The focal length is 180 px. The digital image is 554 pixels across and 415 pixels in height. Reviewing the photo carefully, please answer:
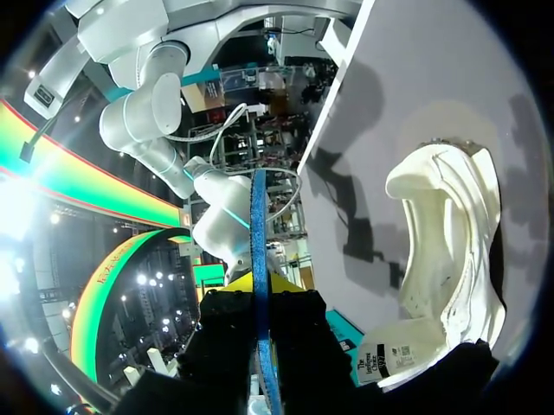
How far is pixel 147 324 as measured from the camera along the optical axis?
12.437 ft

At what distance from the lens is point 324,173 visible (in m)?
0.57

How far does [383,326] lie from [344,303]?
222 millimetres

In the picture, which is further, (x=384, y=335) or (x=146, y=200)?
(x=146, y=200)

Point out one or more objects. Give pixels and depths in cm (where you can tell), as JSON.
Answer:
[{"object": "shoe", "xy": [450, 251]}, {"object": "insole", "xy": [257, 225], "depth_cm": 9.8}]

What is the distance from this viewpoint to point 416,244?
12.6 centimetres

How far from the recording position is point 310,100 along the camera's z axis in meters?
2.10

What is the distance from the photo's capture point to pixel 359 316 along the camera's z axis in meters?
0.39

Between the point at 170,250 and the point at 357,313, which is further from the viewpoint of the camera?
the point at 170,250

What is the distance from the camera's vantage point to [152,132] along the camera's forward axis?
28.5cm

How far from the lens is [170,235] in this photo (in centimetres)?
517.7

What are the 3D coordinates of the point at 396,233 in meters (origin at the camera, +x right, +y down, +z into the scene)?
(0.215, 0.046, 0.256)

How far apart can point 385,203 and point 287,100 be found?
11.348 ft

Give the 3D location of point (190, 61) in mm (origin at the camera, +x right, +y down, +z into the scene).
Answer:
(-235, -428, 379)

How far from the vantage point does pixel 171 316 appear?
5.06 m

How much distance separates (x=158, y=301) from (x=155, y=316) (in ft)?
1.95

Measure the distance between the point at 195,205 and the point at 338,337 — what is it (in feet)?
7.00

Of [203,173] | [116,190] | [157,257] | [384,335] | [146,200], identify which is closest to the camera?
[384,335]
